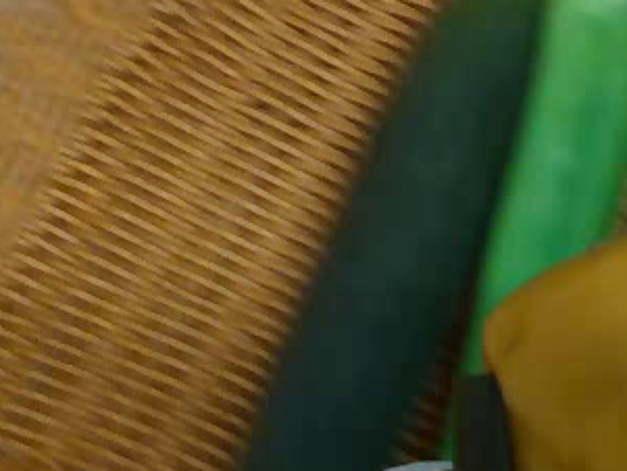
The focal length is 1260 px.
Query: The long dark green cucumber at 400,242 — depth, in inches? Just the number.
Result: 12.5
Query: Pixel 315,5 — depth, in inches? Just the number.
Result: 15.5
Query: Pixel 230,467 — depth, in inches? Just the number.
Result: 14.0
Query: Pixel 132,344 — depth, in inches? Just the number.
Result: 14.8
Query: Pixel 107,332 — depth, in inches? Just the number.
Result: 15.0
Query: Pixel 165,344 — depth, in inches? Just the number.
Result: 14.7
